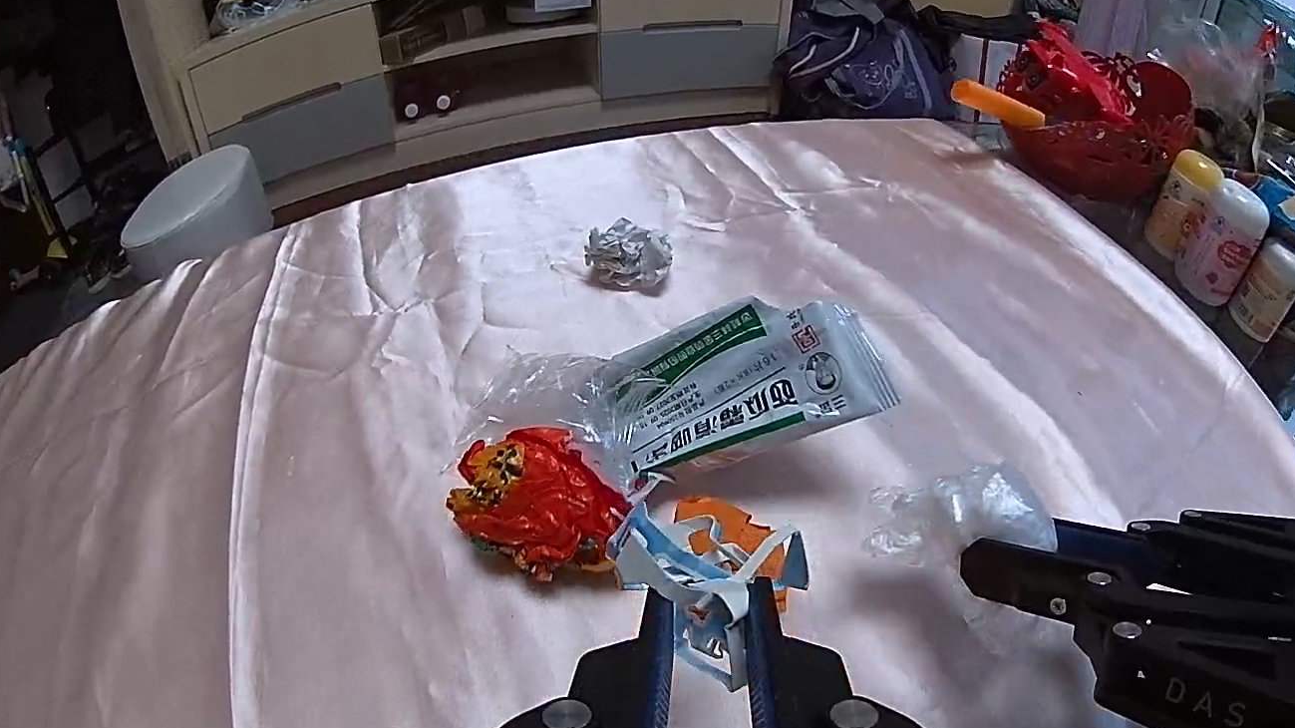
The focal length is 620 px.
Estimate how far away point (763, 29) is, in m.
1.274
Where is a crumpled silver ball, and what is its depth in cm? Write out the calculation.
Location: (627, 256)
Edges: (585, 244), (670, 266)
Span in pixels = √((670 − 585)² + (266 − 244)²) = 88 px
Real span ≈ 4.7 cm
Depth = focal length × real span ÷ span in pixels = 620 × 4.7 ÷ 88 = 33.1 cm
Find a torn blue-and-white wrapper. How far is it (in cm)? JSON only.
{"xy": [702, 575], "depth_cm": 13.0}
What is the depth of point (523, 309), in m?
0.312
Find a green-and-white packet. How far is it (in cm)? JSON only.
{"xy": [752, 391], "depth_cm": 22.3}
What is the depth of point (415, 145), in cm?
120.8
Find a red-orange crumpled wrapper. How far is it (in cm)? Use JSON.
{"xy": [537, 506], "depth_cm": 19.5}
